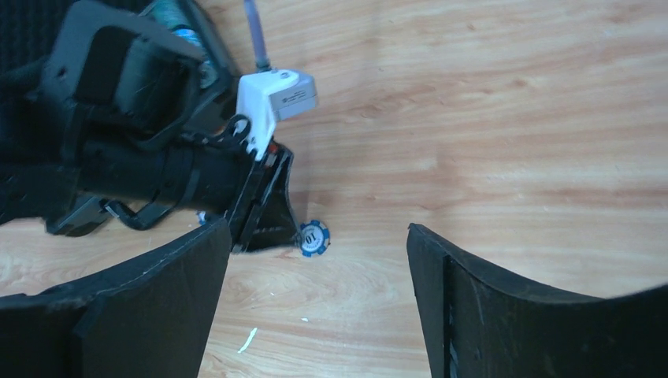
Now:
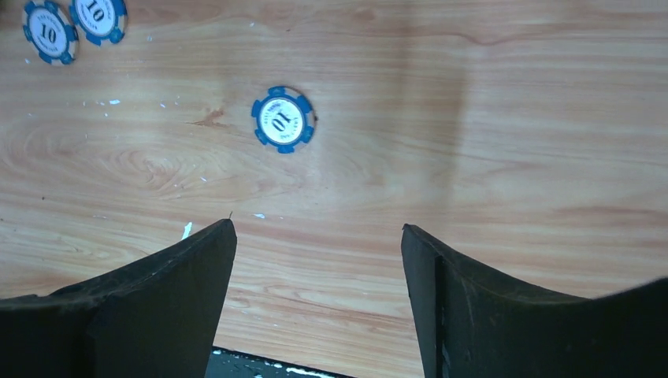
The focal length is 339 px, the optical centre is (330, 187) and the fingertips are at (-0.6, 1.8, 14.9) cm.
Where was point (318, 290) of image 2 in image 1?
out of view
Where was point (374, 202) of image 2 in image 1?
[381, 305]
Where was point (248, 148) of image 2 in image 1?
[303, 271]
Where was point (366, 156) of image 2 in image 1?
[373, 272]
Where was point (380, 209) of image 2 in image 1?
[385, 310]
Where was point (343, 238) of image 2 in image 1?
[360, 335]
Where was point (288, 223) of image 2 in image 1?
[323, 324]
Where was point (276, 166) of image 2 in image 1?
[320, 282]
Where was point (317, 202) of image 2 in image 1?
[343, 307]
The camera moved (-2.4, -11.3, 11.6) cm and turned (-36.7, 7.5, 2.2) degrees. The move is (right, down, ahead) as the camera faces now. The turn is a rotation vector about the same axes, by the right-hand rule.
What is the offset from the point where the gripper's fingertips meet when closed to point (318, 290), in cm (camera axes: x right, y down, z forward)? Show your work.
Match in image 1: out of view, so can't triangulate
Depth ≈ 24.5 cm
Right of the camera = (x - centre x) * depth / focal length = (318 - 330) * 24.5 / 339 = -0.9 cm
Down from the camera = (y - centre y) * depth / focal length = (290 - 187) * 24.5 / 339 = 7.4 cm
From the fingertips = (right, down, depth) - fingertips = (-0.9, 7.4, 24.5) - (-0.6, 1.8, 14.9) = (-0.3, 5.6, 9.6) cm
If I closed now, would that point be between the fingertips? no
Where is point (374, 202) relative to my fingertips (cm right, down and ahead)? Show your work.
Match in image 1: (381, 305)
Lens distortion: small
Corrected for the turn = (381, 305) rotated by (36.7, -7.5, -2.2) degrees = (335, 79)
Parallax in y = 79 - 202 = -123 px
Pixels from centre = 79 - 187 = -108 px
Depth = (focal length * move down - pixels from centre * move ahead) / parallax = (339 * (-11.3) - (-108) * 11.6) / (-123) = (-3830.7 - (-1252.8)) / (-123) = -2577.9 / (-123) = 21.0 cm
Right of the camera = (x - centre x) * depth / focal length = (374 - 330) * 21.0 / 339 = 2.7 cm
Down from the camera = (y - centre y) * depth / focal length = (202 - 187) * 21.0 / 339 = 0.9 cm
From the fingertips = (right, down, depth) - fingertips = (2.7, 0.9, 21.0) - (-0.6, 1.8, 14.9) = (3.3, -0.9, 6.1) cm
If I closed now, would that point be between the fingertips? no
